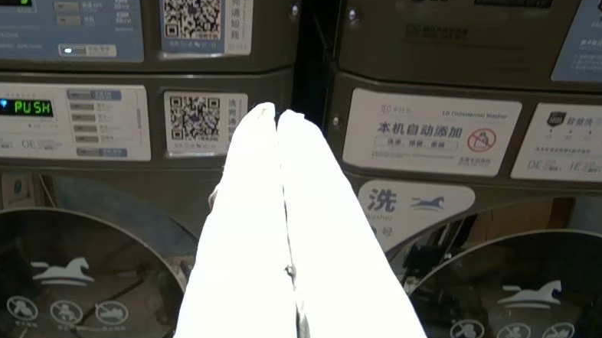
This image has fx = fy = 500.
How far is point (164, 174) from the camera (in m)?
0.665
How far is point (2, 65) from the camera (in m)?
0.577
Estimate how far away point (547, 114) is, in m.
0.579
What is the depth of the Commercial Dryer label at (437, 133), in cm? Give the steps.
True size ≈ 19.5 cm
Endpoints: (347, 126), (508, 140)
Apparent size = √((508 − 347)² + (140 − 126)²) = 162 px
Distance = focal length × true size ÷ apparent size = 500 × 19.5 ÷ 162 = 60.2 cm
